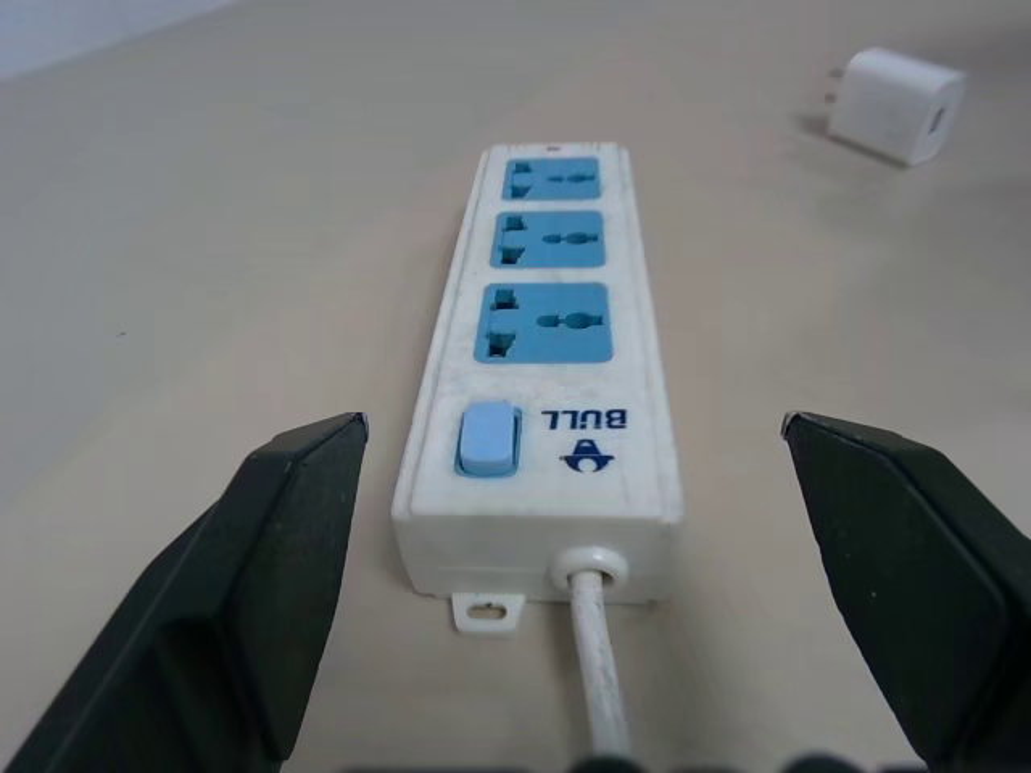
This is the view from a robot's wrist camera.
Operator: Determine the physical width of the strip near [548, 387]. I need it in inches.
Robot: Maybe 2.2 inches.
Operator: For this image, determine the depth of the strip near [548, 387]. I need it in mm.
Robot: Maybe 142 millimeters.
